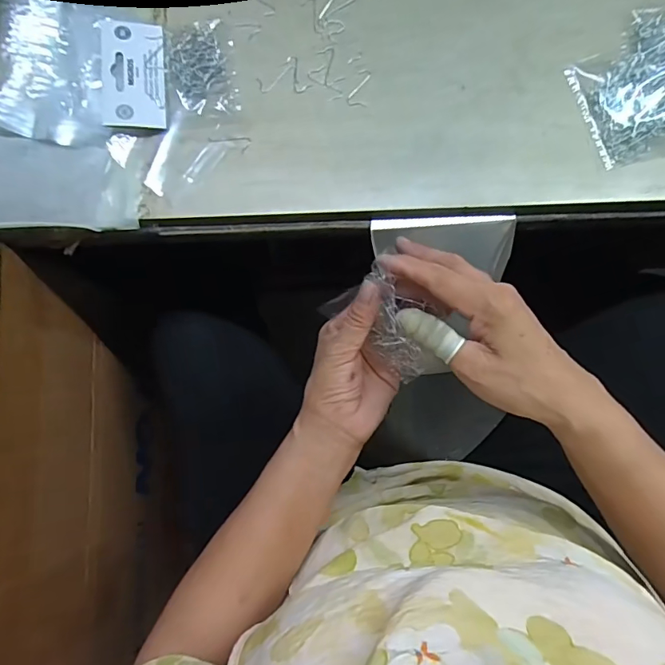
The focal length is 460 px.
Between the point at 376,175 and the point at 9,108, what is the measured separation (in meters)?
0.31

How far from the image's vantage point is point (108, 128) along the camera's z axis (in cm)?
38.3

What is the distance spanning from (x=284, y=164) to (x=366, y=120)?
0.258 ft

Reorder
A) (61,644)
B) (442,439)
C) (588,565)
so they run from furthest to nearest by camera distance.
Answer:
(442,439), (61,644), (588,565)

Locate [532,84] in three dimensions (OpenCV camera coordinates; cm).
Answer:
(17.0, -21.1, 39.2)

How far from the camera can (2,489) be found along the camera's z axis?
35.4 centimetres

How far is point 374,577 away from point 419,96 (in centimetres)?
37.0

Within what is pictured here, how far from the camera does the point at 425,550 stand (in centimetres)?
31.3

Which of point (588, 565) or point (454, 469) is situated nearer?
point (588, 565)

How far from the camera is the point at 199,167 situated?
38.3cm

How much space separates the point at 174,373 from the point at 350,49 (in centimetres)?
35.1

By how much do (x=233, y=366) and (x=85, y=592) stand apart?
0.27 meters

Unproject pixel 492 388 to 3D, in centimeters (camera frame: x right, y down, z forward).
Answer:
(9.6, 3.4, 27.5)

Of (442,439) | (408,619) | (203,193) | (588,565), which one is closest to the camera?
(408,619)

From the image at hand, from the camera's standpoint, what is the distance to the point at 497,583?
0.24 metres

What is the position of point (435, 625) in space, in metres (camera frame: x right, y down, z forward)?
(0.047, 0.133, 0.208)

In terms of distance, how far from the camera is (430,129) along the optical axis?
1.262 feet

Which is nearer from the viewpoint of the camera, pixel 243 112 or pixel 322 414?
pixel 322 414

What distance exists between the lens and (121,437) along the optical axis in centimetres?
55.6

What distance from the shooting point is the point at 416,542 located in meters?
0.32

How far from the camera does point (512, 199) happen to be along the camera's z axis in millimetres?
369

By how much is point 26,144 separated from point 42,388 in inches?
8.26

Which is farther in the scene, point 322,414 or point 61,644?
point 61,644
